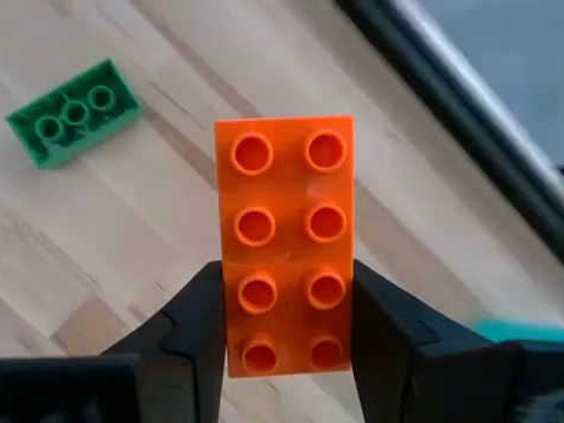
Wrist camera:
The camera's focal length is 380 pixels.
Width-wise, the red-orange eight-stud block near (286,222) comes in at 30 millimetres.
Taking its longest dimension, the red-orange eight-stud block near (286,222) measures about 60 millimetres.
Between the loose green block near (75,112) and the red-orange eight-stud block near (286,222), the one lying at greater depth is the loose green block.
